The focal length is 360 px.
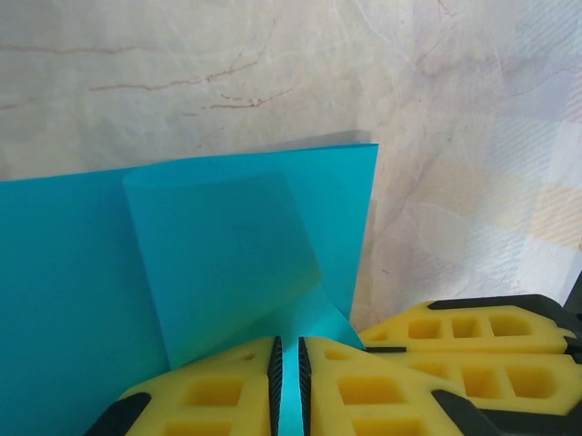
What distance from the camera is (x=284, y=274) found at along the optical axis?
84 mm

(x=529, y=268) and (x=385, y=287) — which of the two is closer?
(x=385, y=287)

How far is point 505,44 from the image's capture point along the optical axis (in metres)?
0.133

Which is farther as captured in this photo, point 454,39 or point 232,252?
point 454,39

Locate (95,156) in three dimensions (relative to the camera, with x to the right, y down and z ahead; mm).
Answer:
(-28, -9, 52)

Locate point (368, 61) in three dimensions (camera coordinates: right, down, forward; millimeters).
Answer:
(20, -38, 85)

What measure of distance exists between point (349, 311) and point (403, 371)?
42mm

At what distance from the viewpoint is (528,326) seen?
103mm

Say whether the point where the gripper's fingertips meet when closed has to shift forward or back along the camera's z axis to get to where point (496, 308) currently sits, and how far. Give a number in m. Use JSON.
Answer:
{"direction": "forward", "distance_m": 0.021}

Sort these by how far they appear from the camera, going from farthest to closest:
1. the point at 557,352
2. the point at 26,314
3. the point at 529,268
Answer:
the point at 529,268
the point at 557,352
the point at 26,314

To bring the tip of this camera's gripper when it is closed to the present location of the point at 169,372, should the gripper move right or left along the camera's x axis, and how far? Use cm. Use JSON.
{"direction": "left", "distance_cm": 2.4}

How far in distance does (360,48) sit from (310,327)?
0.072 metres

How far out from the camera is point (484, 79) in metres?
0.130

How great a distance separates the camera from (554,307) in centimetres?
11.0

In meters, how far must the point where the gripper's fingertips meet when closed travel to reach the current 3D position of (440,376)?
0.042

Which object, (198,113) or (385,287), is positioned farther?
(385,287)

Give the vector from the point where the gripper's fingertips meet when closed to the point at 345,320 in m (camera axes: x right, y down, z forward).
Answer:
(0.017, -0.004, 0.016)

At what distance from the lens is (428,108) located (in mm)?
110

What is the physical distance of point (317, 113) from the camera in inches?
3.12

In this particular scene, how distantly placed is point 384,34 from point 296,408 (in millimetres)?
103

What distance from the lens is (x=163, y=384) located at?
6.5cm

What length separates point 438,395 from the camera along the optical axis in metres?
0.061

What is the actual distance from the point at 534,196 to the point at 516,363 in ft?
0.590

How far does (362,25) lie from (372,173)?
3.6 cm

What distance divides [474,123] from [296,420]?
0.122 meters

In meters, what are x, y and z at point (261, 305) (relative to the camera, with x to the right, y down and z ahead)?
(-0.006, 0.020, 0.082)

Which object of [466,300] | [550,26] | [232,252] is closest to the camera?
[232,252]
